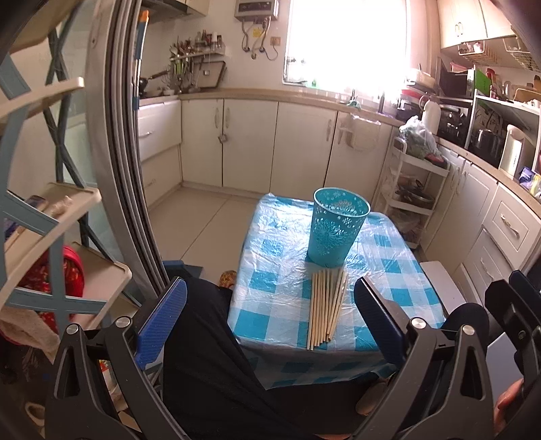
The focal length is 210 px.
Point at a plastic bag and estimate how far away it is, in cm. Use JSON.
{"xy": [419, 139], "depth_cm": 83.5}
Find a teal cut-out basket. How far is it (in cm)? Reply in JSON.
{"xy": [329, 240], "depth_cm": 43.5}
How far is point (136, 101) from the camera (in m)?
0.393
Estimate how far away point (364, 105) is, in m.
1.474
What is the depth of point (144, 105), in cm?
90.2
